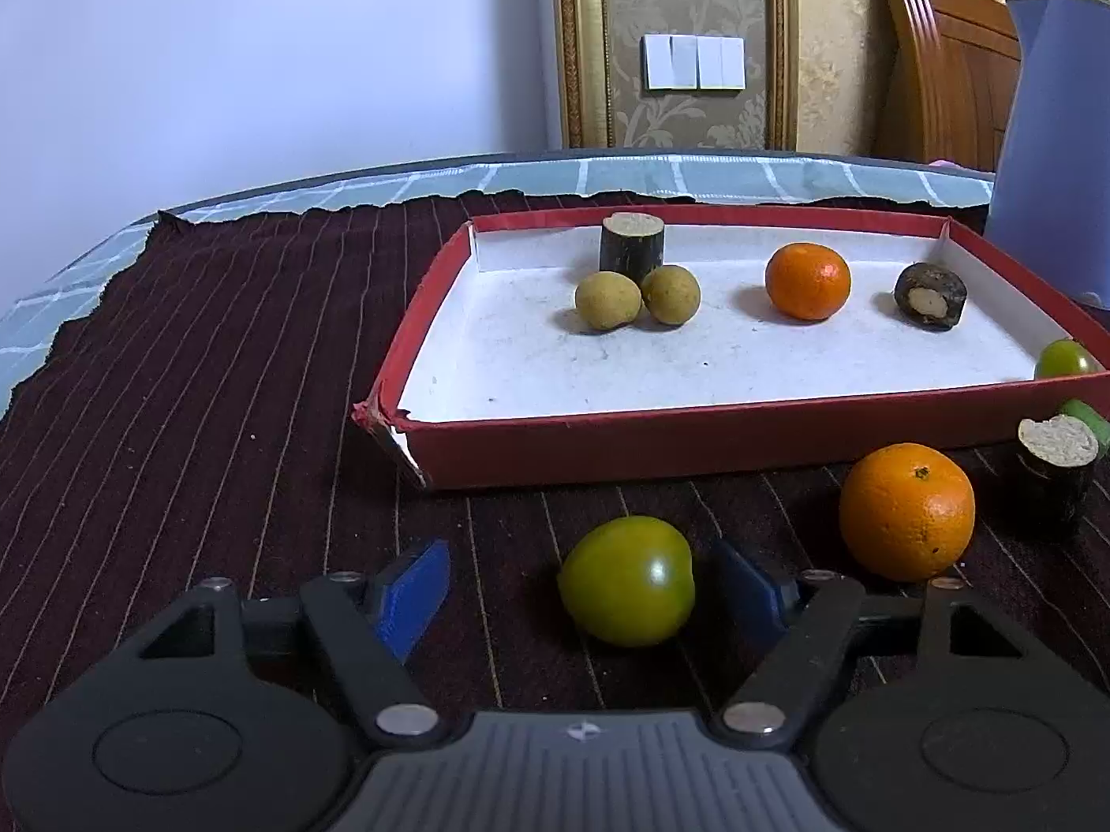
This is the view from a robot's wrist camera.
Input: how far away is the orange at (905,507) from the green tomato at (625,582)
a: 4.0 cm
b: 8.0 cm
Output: b
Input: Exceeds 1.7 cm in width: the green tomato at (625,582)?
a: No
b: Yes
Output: b
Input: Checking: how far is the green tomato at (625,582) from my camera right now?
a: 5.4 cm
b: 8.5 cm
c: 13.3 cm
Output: c
